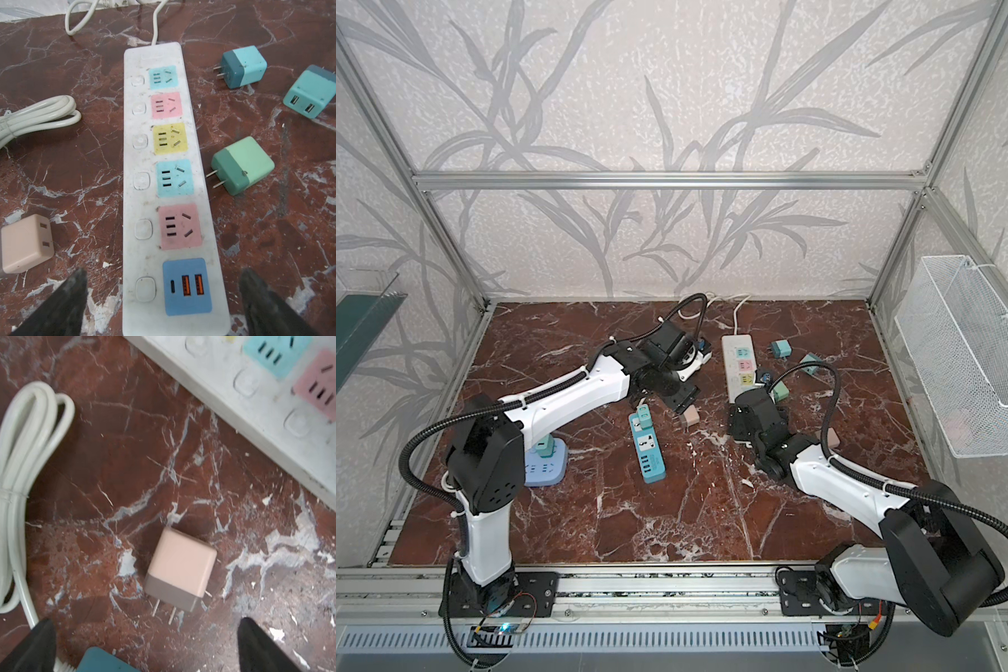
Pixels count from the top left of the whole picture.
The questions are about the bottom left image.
How wide does the hand have to open to take the pink plug cube at (180, 568)? Measure in inches. Answer in a sentence.

My estimate is 1.6 inches.

Tell me the distance between the camera and the pink plug cube at (180, 568). Measure in inches. Tell me briefly.

Roughly 6.9 inches from the viewpoint.

